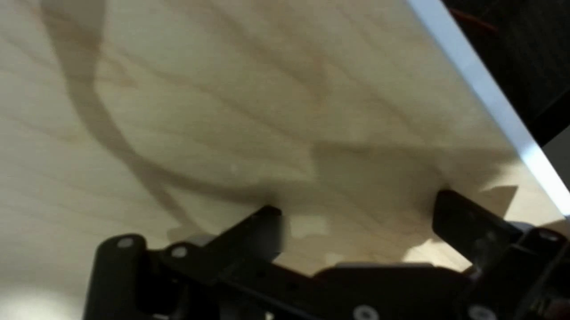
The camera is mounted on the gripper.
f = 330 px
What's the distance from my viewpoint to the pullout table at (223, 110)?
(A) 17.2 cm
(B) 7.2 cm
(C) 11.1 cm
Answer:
C
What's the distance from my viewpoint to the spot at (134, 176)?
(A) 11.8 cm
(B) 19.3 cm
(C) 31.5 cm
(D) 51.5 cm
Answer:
A
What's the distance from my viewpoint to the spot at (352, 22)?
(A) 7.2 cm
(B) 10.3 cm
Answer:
B
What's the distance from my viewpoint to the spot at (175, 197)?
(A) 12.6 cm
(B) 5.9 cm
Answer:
A
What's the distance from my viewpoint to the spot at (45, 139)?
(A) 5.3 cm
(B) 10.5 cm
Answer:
B
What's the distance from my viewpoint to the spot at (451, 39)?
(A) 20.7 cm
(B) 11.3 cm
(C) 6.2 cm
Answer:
B
